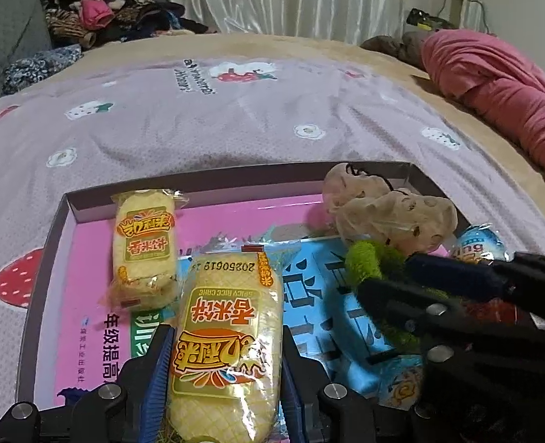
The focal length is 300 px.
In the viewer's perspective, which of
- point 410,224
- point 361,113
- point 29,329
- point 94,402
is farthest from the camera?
point 361,113

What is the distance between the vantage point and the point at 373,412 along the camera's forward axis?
67 millimetres

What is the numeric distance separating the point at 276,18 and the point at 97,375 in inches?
99.45

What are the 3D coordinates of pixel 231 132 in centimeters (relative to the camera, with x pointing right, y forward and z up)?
(-4.1, 31.3, 9.5)

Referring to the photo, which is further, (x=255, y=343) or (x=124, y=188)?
(x=124, y=188)

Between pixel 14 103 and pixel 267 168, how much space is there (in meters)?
0.58

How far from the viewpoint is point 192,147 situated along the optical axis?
11.07 inches

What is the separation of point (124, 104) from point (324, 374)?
424 mm

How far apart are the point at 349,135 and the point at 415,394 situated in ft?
0.96

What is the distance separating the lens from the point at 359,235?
0.19 m

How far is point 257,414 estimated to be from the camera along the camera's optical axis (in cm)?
8.0

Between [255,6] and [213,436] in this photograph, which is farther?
[255,6]

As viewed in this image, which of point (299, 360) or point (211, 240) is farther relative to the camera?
point (211, 240)

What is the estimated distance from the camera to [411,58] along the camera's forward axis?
3.977 feet

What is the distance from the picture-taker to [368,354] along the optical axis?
155 millimetres

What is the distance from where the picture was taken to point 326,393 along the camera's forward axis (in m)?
0.07

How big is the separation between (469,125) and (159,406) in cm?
73.0

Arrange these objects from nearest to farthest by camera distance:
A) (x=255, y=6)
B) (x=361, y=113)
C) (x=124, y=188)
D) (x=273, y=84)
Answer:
(x=124, y=188) < (x=361, y=113) < (x=273, y=84) < (x=255, y=6)

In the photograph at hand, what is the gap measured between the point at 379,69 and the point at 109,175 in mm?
901

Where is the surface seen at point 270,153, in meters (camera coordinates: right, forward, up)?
(-0.001, 0.287, 0.065)

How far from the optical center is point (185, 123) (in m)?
0.33

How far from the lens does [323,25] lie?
7.153ft

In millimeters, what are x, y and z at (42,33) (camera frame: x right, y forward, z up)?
(-955, 863, 891)
